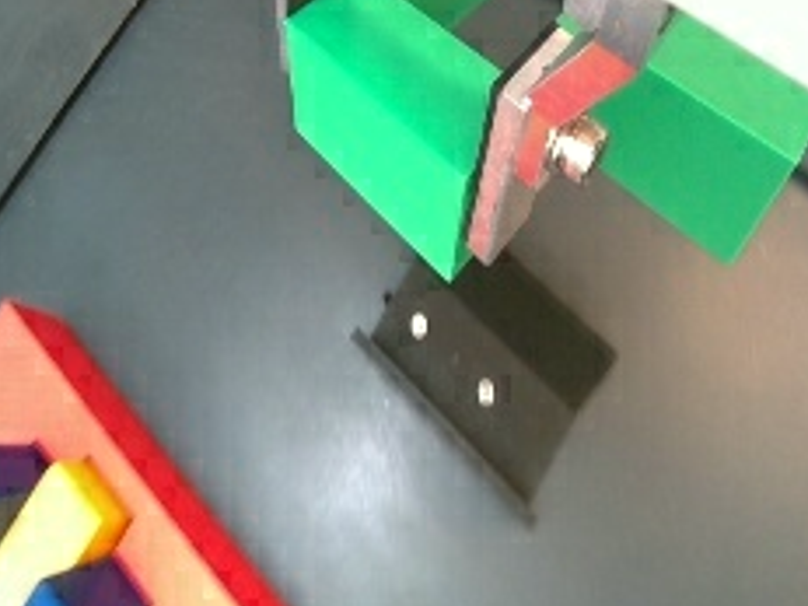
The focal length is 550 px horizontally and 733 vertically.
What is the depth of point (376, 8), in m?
0.159
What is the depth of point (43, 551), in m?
0.276
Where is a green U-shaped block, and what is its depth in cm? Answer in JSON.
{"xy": [386, 89], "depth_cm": 14.3}
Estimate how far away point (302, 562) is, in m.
0.335
